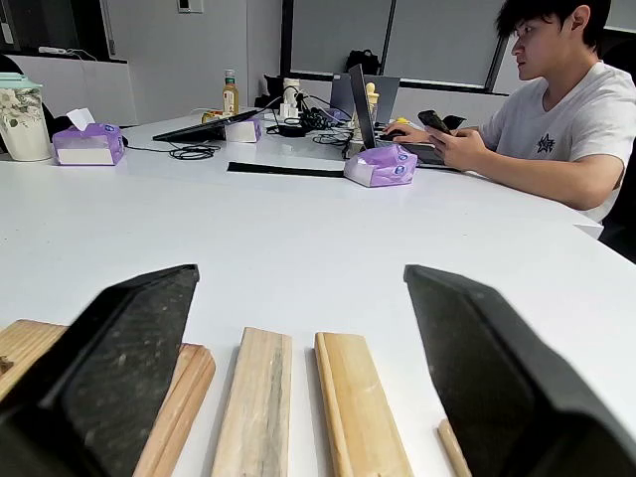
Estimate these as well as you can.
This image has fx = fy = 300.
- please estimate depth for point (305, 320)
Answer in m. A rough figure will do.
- about 0.25 metres
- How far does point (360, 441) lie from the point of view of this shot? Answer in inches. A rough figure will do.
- about 6 inches
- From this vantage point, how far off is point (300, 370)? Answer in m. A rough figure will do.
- about 0.21 metres
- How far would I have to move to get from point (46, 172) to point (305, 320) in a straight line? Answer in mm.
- about 572 millimetres
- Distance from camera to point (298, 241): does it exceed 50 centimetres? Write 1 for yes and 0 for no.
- 0
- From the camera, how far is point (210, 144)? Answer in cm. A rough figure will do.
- about 82 centimetres
